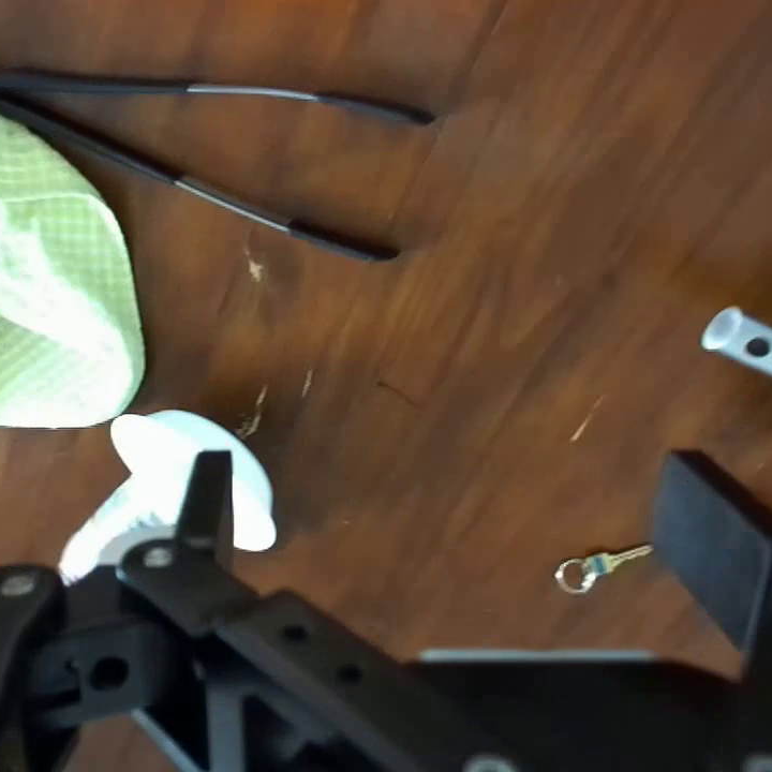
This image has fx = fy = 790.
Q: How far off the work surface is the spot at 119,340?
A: 0.026 m
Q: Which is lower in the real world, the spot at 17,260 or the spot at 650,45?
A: the spot at 650,45
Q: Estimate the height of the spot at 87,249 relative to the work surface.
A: 0.020 m
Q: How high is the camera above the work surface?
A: 0.504 m
